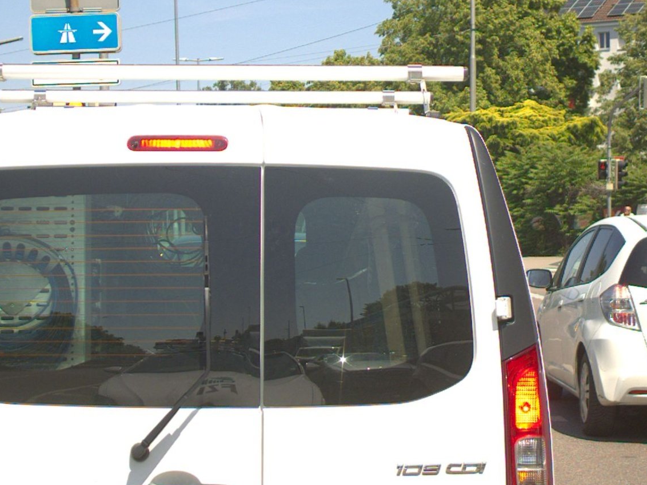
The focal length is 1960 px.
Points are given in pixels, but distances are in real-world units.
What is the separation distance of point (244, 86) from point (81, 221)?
0.54 meters

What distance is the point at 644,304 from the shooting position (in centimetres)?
1280

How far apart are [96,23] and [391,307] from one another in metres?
21.8

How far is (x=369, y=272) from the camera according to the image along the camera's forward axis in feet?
16.3

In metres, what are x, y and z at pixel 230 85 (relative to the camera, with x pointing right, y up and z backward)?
(-0.22, 0.37, -4.66)

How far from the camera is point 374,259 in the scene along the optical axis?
4.98 metres

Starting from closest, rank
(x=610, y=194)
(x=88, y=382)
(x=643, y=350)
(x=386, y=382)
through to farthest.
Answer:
(x=88, y=382), (x=386, y=382), (x=643, y=350), (x=610, y=194)

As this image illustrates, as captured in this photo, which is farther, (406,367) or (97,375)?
(406,367)

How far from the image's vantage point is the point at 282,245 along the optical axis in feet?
14.3

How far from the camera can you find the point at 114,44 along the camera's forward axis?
26.2 metres

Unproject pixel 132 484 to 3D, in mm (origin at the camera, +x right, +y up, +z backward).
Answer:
(-429, -541, -4391)

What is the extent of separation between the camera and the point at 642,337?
41.9ft

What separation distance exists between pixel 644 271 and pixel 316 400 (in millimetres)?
8749

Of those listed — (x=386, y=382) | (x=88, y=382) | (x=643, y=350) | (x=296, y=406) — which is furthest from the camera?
(x=643, y=350)

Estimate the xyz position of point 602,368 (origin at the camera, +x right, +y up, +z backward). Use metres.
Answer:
(1.88, -0.85, -13.27)

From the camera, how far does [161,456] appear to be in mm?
4313

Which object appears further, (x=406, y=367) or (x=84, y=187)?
(x=406, y=367)

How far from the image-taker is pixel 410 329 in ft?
15.8

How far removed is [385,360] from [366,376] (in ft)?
1.32

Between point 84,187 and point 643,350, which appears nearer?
point 84,187

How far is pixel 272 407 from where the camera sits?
4.41 meters

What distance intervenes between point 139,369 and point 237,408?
810 millimetres

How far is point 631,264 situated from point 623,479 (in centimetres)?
207
